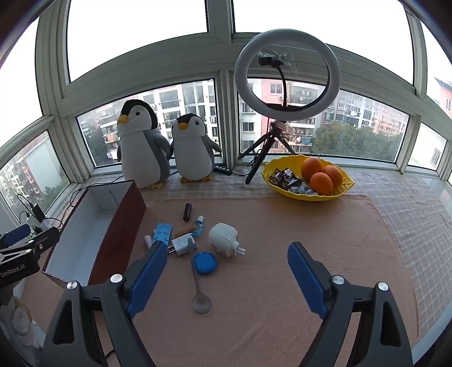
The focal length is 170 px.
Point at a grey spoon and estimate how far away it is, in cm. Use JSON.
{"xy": [201, 303], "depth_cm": 27.3}
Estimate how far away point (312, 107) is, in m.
0.374
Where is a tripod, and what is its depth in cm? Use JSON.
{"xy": [273, 134], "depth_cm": 47.9}
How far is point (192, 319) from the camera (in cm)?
25.2
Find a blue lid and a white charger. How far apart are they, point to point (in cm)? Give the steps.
Blue lid: pixel (204, 260), depth ≈ 33.4 cm
White charger: pixel (222, 235), depth ≈ 33.5 cm
Offset in the image plane ≈ 6.5 cm
Depth offset = 33.5 - 33.4 = 0.1 cm
Distance = √(offset in the image plane² + depth offset²) = √(6.5² + 0.1²) = 6.5 cm
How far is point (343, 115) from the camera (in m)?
0.510
